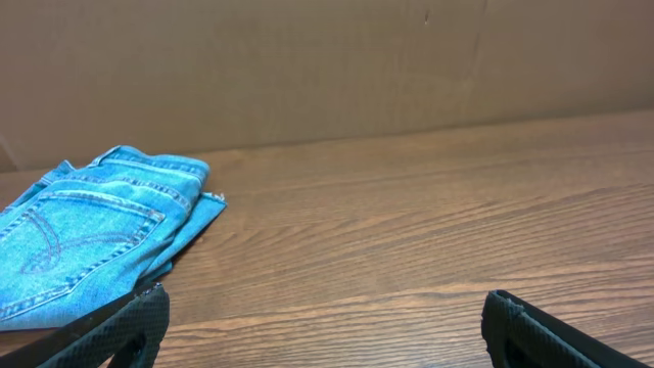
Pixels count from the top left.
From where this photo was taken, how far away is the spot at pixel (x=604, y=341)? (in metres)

around 0.26 metres

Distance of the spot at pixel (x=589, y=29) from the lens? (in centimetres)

around 58 centimetres

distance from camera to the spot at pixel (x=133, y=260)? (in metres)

around 0.30 metres

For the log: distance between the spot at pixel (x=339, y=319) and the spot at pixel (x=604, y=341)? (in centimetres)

around 21 centimetres

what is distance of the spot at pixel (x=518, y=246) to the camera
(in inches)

around 14 inches

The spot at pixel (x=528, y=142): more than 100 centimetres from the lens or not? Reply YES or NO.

NO

